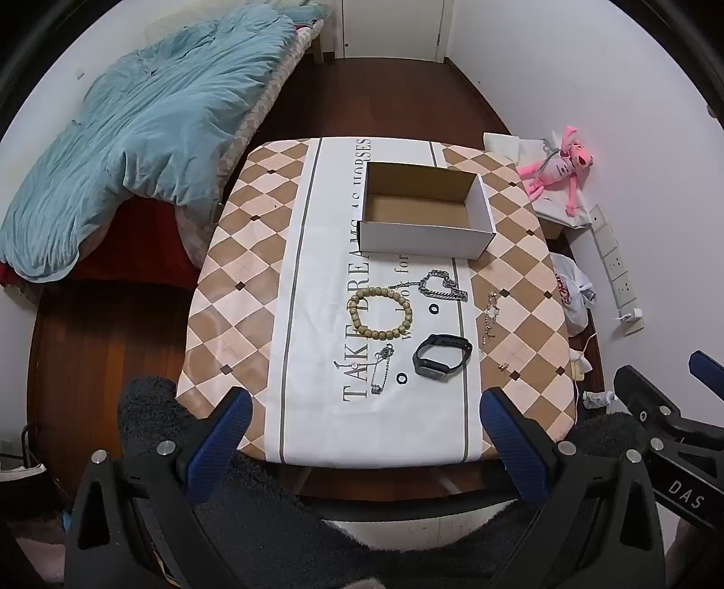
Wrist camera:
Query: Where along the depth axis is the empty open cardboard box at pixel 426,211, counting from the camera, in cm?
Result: 41.8 cm
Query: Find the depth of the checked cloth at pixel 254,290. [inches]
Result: 14.4 in
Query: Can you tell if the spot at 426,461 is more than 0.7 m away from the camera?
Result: no
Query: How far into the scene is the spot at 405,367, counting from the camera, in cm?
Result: 33.3 cm
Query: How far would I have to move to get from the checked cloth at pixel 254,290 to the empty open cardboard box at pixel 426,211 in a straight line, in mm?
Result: 288 mm
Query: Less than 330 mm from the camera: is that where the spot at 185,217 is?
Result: no
